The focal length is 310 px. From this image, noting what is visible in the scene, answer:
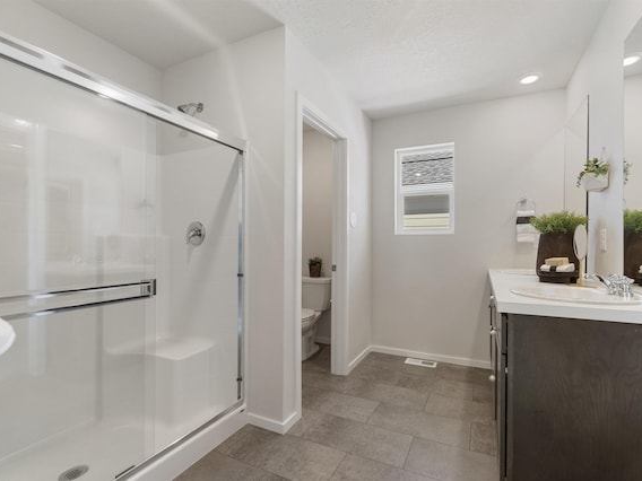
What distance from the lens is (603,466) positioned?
1047 mm

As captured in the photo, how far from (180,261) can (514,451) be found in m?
2.20

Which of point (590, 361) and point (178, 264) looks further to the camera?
point (178, 264)

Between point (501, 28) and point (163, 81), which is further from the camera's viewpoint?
point (163, 81)

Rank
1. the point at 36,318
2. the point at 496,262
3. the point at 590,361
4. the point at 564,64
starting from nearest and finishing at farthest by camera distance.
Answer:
1. the point at 590,361
2. the point at 36,318
3. the point at 564,64
4. the point at 496,262

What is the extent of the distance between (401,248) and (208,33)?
2.43 meters

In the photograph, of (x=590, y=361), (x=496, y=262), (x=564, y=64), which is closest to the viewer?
(x=590, y=361)

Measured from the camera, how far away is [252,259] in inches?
82.3

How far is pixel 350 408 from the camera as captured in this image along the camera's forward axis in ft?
7.20

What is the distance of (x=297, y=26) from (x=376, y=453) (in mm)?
2596

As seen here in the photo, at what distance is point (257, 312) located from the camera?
206 cm

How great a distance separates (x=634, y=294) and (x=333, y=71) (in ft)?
7.73

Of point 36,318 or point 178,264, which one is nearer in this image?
point 36,318

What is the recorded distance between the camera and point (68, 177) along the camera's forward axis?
71.4 inches

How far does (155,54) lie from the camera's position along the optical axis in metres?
2.36

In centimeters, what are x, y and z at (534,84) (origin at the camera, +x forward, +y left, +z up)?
(252, -180, 132)

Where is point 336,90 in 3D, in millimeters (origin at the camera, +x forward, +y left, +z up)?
(2612, -135, 1266)

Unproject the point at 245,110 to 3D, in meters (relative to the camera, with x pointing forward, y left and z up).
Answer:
(2.12, 0.50, 0.88)

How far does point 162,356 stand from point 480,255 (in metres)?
2.71

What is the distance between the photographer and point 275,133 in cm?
201

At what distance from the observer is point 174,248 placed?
89.8 inches

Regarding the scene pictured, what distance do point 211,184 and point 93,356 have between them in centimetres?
126

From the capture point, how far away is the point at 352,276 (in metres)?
2.90
